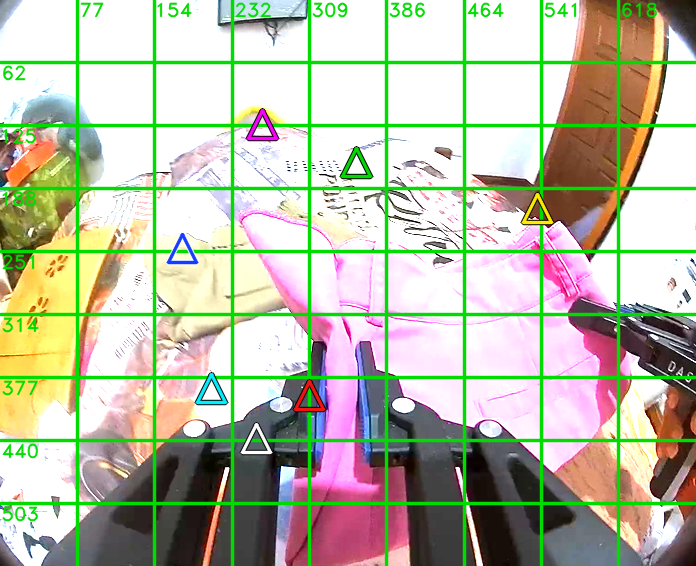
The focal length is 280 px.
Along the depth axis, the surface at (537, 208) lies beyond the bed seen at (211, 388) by 62.2 inches.
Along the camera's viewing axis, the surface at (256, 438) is 2.6 inches out.
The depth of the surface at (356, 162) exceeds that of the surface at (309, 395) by 20.0 inches.
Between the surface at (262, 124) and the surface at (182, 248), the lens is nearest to the surface at (182, 248).
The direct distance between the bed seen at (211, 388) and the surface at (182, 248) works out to 9.8 inches.
